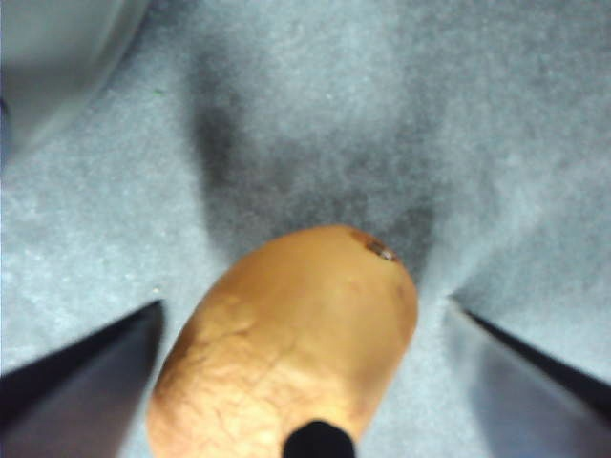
<question>Please say distance from gripper finger tip until the potato.</question>
<answer>About 2.2 centimeters.</answer>
